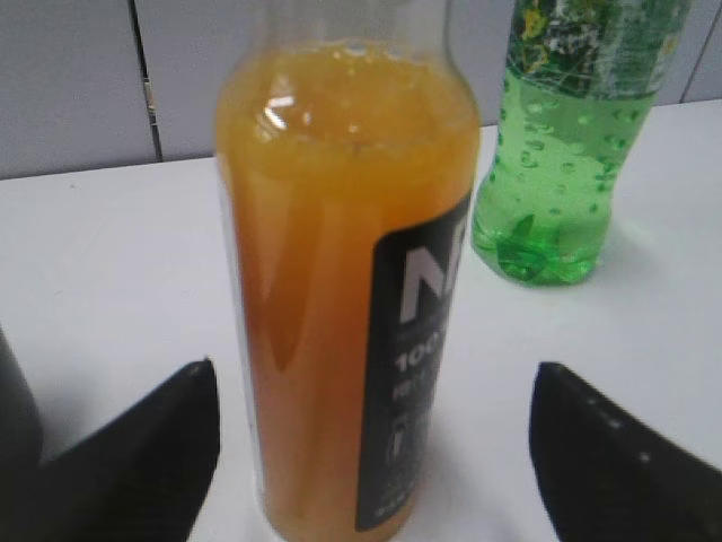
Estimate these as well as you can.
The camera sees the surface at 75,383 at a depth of 0.21 meters.
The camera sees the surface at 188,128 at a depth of 0.34 meters.
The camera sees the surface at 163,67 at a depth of 0.31 meters.
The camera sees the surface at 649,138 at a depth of 0.40 meters.
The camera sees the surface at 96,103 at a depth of 0.31 meters.
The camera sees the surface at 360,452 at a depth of 0.14 meters.
